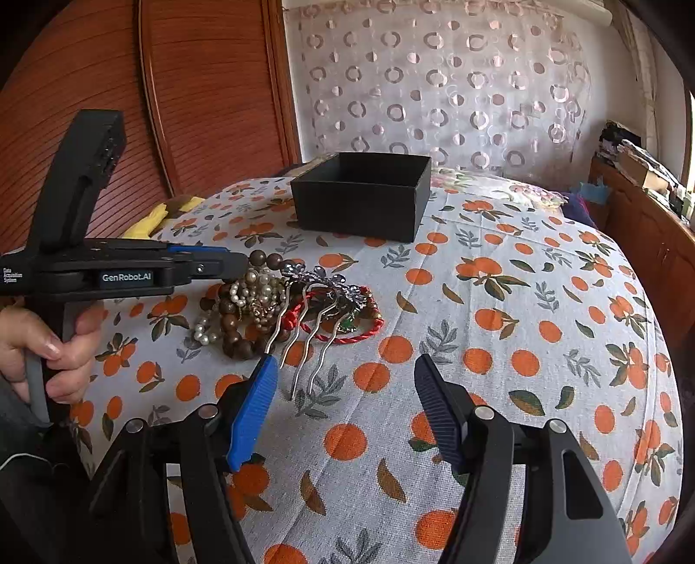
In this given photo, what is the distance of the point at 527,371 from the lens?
13.6cm

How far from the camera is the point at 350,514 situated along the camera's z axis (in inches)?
3.64

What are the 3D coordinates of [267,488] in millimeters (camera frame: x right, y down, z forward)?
(-39, 98, 103)

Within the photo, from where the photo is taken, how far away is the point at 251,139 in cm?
105.2

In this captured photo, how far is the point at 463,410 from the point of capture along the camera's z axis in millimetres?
77

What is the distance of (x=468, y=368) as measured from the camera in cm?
14.5

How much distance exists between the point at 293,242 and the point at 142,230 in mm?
475

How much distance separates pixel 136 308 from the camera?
8.57 inches

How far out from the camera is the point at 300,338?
177 mm

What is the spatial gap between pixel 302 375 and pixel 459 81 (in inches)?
84.53

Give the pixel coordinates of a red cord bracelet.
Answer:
(348, 339)

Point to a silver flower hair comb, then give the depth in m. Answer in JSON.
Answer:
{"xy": [322, 282], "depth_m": 0.188}

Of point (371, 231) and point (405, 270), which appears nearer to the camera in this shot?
point (405, 270)

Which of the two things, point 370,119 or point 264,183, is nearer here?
point 264,183

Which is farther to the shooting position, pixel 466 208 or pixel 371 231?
pixel 466 208

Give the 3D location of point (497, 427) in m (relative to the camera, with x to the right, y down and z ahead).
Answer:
(0.046, 0.041, 0.064)

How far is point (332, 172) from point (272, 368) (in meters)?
0.287

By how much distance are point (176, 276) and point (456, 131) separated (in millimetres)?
2141

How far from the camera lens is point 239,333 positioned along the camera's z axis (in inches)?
6.86
